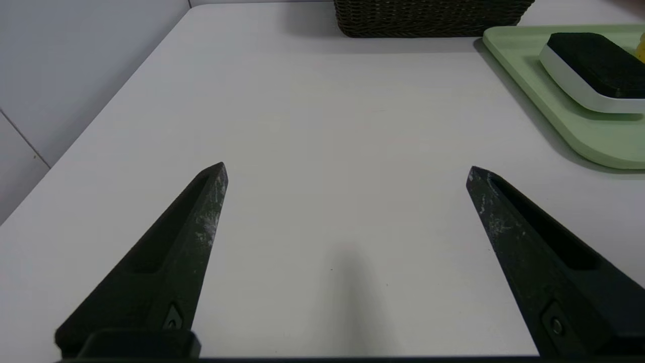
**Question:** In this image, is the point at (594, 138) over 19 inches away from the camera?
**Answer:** no

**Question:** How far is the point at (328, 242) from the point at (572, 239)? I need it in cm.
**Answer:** approximately 13.9 centimeters

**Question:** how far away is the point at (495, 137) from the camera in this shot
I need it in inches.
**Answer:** approximately 10.9 inches

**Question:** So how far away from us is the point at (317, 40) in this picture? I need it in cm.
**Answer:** approximately 43.0 centimeters

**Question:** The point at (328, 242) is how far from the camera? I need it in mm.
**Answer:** approximately 205 millimeters

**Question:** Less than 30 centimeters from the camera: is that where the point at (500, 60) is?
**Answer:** no

